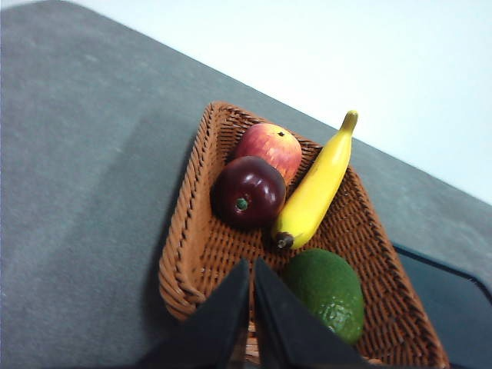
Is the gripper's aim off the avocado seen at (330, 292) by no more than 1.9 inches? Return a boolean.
False

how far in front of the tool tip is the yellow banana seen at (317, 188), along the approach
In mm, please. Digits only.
225

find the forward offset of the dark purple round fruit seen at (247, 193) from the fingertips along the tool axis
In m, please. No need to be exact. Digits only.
0.17

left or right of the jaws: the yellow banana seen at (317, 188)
right

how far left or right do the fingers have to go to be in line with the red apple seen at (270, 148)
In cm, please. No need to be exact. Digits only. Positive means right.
+2

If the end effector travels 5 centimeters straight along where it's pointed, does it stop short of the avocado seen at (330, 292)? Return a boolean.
True

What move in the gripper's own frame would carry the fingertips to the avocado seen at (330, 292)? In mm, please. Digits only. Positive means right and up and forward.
+51, -79, +89

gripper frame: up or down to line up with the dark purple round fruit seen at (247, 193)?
down

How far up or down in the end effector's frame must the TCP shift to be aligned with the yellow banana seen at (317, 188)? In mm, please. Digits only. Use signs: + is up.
-56

